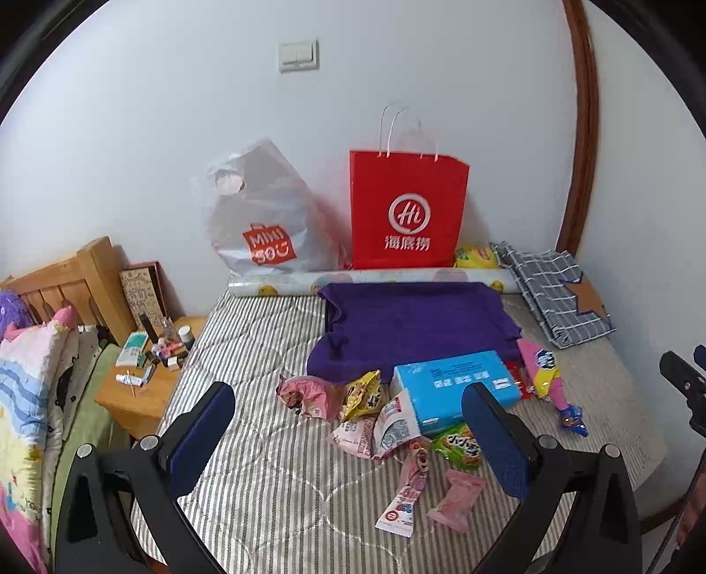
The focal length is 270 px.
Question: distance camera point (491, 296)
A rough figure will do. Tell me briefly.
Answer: I'd say 504 millimetres.

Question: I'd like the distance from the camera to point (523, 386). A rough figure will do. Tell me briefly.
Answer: It's roughly 336 millimetres from the lens.

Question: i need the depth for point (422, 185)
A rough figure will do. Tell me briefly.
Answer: The camera is 473 millimetres from point (422, 185).

